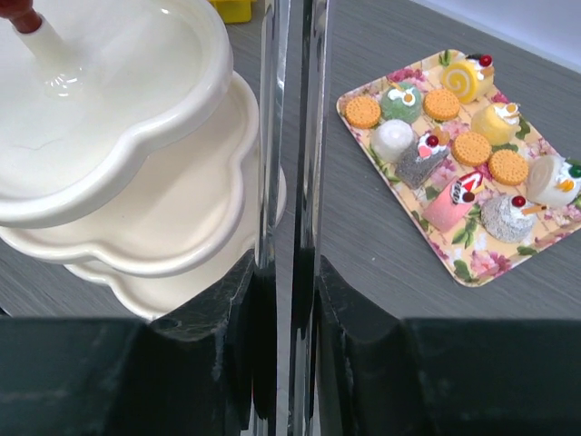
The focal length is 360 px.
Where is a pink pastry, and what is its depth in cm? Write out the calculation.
Location: (450, 206)
Edge pixels: (433, 225), (481, 173)
Apparent span = sqrt((481 - 433)**2 + (225 - 173)**2) = 71 px
True span ~ 7.6 cm
Distance = focal length * true span / apparent span = 360 * 7.6 / 71 = 38.5 cm
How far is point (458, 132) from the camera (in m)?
0.47
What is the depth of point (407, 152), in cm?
42.0
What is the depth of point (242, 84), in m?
0.33
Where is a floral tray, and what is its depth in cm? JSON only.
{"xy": [475, 258], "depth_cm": 40.9}
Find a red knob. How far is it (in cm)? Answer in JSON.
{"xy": [14, 14], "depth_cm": 17.5}
